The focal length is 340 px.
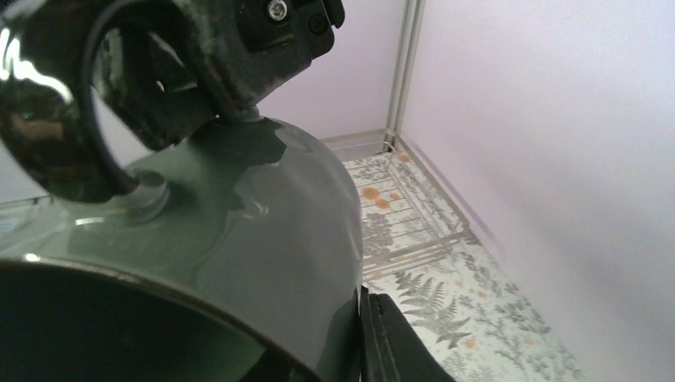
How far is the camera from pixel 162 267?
0.052 m

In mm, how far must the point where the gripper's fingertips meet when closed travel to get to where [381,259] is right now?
549

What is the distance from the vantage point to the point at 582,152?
441 mm

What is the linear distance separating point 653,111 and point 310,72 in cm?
55.2

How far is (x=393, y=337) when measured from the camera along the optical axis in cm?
6.8

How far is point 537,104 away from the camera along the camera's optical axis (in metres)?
0.489

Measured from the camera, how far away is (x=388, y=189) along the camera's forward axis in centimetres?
77.4

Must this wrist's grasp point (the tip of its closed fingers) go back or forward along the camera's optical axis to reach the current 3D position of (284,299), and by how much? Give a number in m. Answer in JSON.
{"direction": "back", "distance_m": 0.032}

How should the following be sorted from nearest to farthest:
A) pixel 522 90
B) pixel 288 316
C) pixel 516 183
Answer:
pixel 288 316 < pixel 522 90 < pixel 516 183

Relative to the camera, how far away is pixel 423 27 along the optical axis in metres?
0.701

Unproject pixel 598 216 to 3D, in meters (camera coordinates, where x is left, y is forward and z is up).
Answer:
(-0.336, 0.439, -0.028)

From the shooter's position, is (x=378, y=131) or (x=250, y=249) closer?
(x=250, y=249)

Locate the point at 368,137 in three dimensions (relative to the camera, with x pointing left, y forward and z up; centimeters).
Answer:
(-7.7, 88.3, 14.7)

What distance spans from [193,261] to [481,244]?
2.261 feet

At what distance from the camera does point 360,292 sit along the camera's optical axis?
9.0 centimetres

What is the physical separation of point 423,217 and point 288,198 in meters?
0.662

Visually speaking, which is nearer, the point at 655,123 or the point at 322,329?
the point at 322,329

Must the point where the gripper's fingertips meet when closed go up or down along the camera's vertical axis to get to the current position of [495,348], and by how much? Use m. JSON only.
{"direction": "down", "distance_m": 0.203}

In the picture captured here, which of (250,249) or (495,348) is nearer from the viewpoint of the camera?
(250,249)

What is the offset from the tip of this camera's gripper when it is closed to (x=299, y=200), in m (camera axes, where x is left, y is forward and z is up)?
(0.011, -0.012, 0.032)

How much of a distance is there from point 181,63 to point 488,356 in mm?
582

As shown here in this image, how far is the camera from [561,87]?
45.0 centimetres

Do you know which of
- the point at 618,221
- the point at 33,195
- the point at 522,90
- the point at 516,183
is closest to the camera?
the point at 618,221

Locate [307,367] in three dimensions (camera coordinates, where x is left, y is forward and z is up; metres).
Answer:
(0.006, 0.061, -0.031)

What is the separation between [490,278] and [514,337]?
10.8 cm

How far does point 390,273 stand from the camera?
2.008ft

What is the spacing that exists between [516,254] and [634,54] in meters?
0.339
